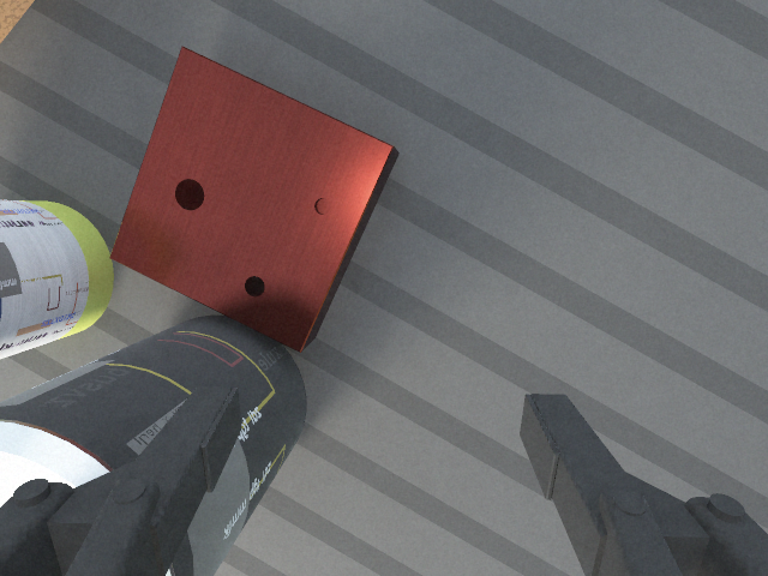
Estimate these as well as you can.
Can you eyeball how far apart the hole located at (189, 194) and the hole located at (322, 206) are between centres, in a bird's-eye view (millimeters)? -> 50
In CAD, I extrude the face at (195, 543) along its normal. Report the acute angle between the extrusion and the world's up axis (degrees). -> 90
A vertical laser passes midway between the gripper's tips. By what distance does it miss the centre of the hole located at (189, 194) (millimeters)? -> 94
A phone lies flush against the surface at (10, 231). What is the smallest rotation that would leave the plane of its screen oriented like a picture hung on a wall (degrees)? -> 0
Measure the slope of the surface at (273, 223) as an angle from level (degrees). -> 0
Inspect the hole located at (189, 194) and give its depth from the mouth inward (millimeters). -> 16
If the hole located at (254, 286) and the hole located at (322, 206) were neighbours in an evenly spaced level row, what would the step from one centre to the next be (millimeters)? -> 40
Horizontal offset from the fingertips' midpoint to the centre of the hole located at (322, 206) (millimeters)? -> 55
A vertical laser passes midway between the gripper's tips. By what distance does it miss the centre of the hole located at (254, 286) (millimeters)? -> 58
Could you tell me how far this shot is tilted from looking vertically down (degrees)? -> 12
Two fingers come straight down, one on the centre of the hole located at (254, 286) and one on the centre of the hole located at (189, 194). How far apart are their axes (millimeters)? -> 41
